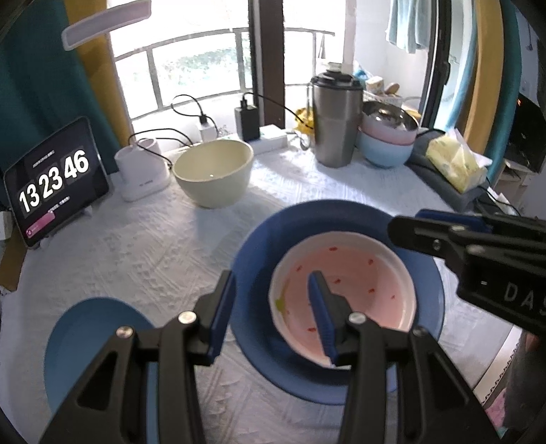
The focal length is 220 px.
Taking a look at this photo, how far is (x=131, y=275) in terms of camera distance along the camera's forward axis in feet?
0.76

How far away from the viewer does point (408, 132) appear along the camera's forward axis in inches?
11.46

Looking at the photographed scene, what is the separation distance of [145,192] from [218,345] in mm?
348

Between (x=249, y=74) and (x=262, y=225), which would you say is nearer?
(x=262, y=225)

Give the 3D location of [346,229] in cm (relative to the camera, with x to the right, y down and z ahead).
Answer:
(7.1, 0.7, 20.1)

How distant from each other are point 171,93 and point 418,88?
2367mm

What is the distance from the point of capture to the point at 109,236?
0.27 m

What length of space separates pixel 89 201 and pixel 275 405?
439 mm

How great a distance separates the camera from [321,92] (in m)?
0.29

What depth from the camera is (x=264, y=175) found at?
36.7 centimetres

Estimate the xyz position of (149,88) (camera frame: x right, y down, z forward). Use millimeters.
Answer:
(-1024, -1114, 1351)

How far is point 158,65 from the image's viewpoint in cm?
124.5

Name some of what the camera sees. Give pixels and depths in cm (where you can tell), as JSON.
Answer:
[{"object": "small light blue plate", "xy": [91, 342]}, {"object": "large dark blue plate", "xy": [261, 253], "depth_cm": 17.5}, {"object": "pink plate", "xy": [346, 288], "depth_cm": 20.5}, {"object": "cream bowl", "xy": [213, 178]}]

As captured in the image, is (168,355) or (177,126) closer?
(168,355)

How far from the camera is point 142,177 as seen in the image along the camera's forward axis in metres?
0.35

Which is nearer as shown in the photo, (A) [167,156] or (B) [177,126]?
(A) [167,156]

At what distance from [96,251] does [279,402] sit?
32.0cm

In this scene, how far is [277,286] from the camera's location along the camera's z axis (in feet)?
0.55
